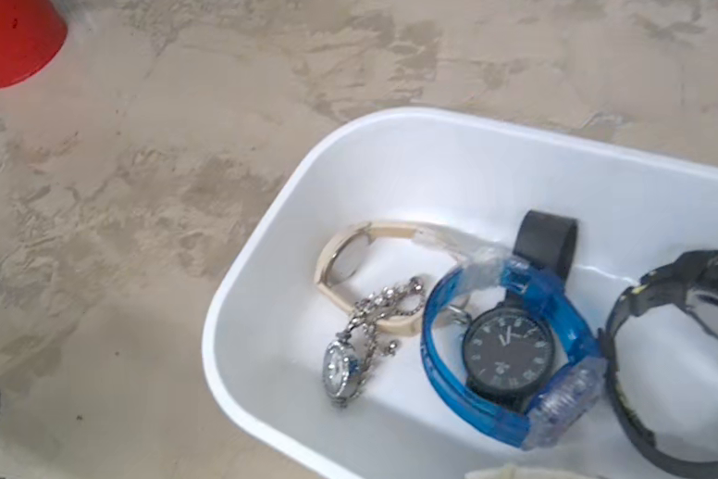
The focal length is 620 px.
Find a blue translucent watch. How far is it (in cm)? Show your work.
Location: (560, 403)
Edge pixels: (438, 282), (581, 414)
Span in the image = sqrt((581 - 438)^2 + (414 - 282)^2) = 195 px
Real span: about 7.8 cm
Distance = focal length * real span / span in the image = 620 * 7.8 / 195 = 24.8 cm
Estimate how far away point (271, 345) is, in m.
0.310
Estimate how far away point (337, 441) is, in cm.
29.3
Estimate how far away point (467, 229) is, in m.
0.331
